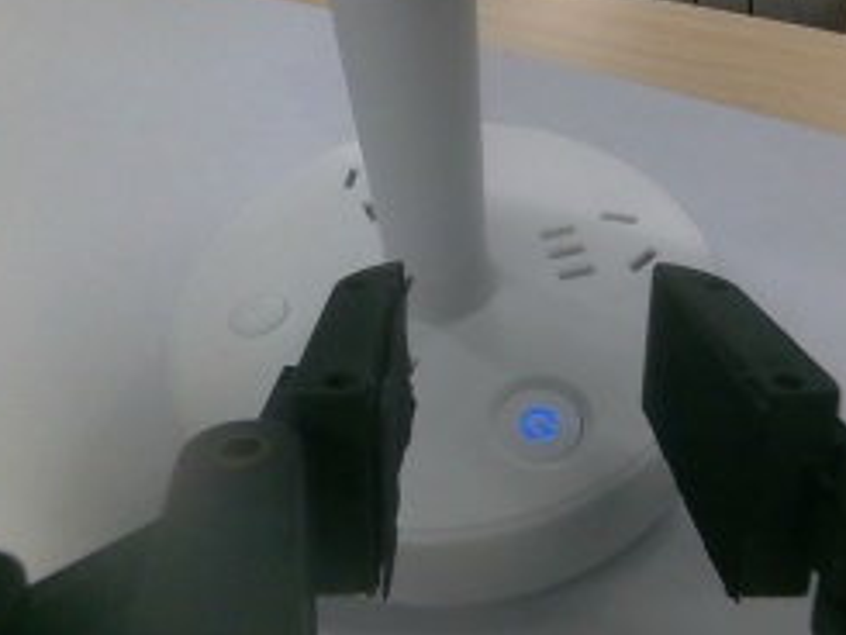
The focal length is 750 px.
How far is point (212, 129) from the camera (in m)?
0.25
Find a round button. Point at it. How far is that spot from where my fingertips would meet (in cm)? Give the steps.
Where the fingertips would meet: at (520, 336), depth: about 11.2 cm
Round button: at (540, 426), depth: about 12.8 cm
Forward = object depth - fingertip depth = 12.8 - 11.2 = 1.6 cm
Right of the fingertips: about 0.5 cm
Down from the fingertips: about 1.7 cm
Total distance = sqrt(forward^2 + right^2 + down^2) = sqrt(1.6^2 + 0.5^2 + 1.7^2) = 2.4 cm
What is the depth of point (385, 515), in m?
0.08
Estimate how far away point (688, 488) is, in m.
0.09
